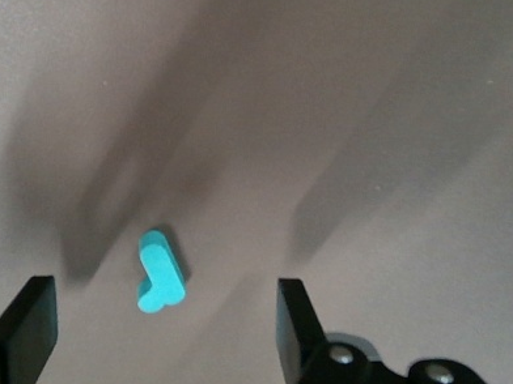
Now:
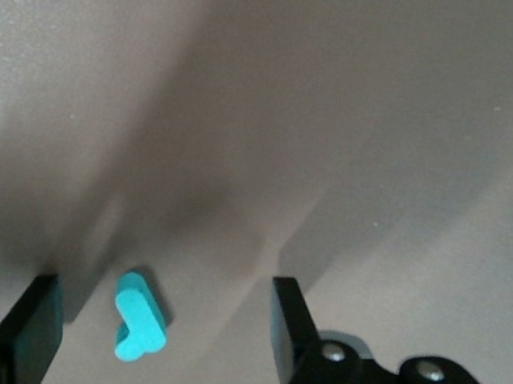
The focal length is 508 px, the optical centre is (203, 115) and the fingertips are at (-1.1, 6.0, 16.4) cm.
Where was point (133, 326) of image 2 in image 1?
[155, 279]
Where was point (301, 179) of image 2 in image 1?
[311, 145]
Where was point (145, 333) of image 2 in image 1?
[166, 286]
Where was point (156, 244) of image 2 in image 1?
[176, 203]
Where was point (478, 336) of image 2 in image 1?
[467, 294]
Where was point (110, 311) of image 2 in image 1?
[133, 265]
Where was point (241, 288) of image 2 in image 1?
[255, 246]
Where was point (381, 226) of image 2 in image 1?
[383, 190]
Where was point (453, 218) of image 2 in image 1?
[447, 183]
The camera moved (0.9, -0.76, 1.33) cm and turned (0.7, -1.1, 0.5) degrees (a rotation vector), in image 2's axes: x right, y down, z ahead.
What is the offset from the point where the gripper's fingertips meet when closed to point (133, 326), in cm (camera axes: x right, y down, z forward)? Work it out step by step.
Match in image 1: (155, 279)
Lens distortion: small
With the camera's turn undone = (155, 279) rotated by (-0.7, 1.1, -0.5) degrees = (166, 286)
Disparity in y = 286 - 326 = -40 px
Pixels from centre = 286 - 115 = 171 px
Depth = (focal length * move down - pixels from centre * move ahead) / disparity = (508 * (-0.76) - 171 * 1.33) / (-40) = (-386.08 - 227.43) / (-40) = -613.51 / (-40) = 15.3 cm
Right of the camera = (x - centre x) * depth / focal length = (133 - 203) * 15.3 / 508 = -2.1 cm
Down from the camera = (y - centre y) * depth / focal length = (326 - 115) * 15.3 / 508 = 6.4 cm
From the fingertips = (right, down, depth) - fingertips = (-2.1, 6.4, 15.3) - (-1.1, 6.0, 16.4) = (-1.0, 0.4, -1.1) cm
Would closing now pinch that exact spot? yes
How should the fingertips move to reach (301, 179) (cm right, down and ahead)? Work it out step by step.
Match in image 1: (311, 145)
Lens distortion: small
With the camera's turn undone = (311, 145) rotated by (-0.7, 1.1, -0.5) degrees = (322, 150)
Disparity in y = 150 - 179 = -29 px
Pixels from centre = 150 - 115 = 35 px
Depth = (focal length * move down - pixels from centre * move ahead) / disparity = (508 * (-0.76) - 35 * 1.33) / (-29) = (-386.08 - 46.55) / (-29) = -432.63 / (-29) = 14.9 cm
Right of the camera = (x - centre x) * depth / focal length = (301 - 203) * 14.9 / 508 = 2.9 cm
Down from the camera = (y - centre y) * depth / focal length = (179 - 115) * 14.9 / 508 = 1.9 cm
From the fingertips = (right, down, depth) - fingertips = (2.9, 1.9, 14.9) - (-1.1, 6.0, 16.4) = (4.0, -4.1, -1.5) cm
Would closing now pinch that exact spot? no
